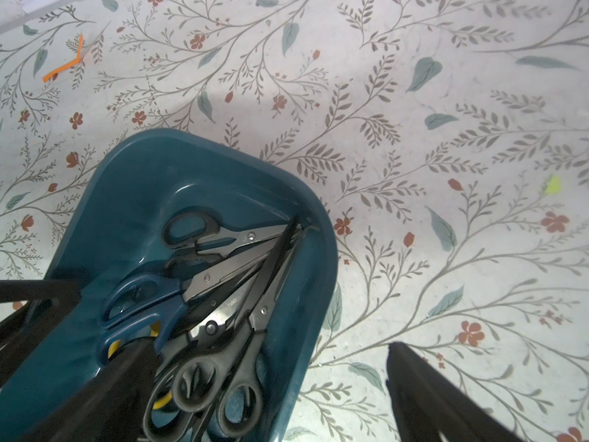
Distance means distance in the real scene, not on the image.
[INFO] the point at [313, 149] / the point at [397, 268] distance: 0.108 m.
[INFO] distance camera to the point at [339, 127]: 0.211 m.
[INFO] real distance the point at [41, 243] to the point at [254, 321]: 0.226 m.
[INFO] the point at [155, 301] depth (from camera): 0.192 m.
